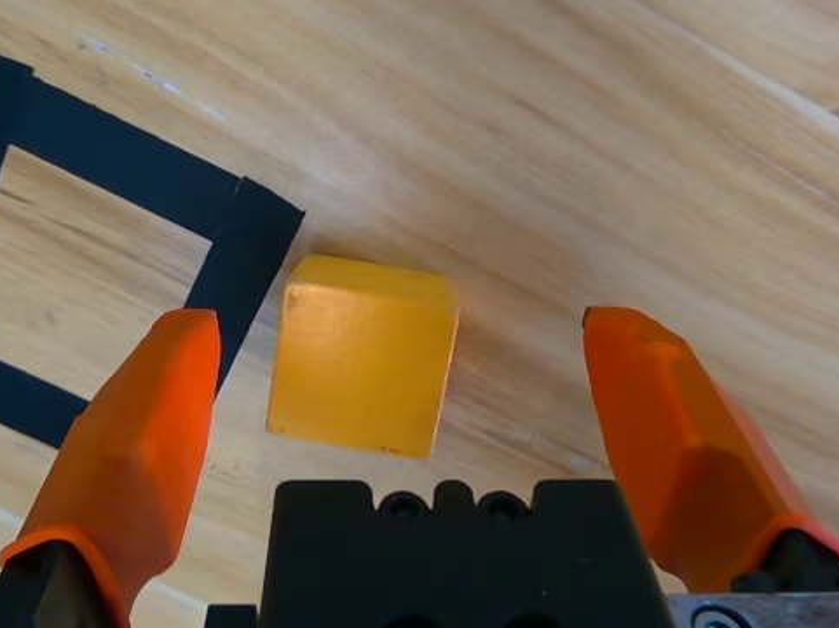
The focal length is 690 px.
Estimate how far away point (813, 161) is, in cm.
18.0
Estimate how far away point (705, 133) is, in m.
0.18
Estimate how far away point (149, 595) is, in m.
0.22
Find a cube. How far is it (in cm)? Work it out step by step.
Pixel: (360, 356)
Endpoints: (277, 341), (448, 369)
Size in the image = √((448 - 277)² + (369 - 341)²) = 173 px
Real size ≈ 4.0 cm
Depth = focal length × real size / size in the image = 690 × 4.0 / 173 = 16.0 cm
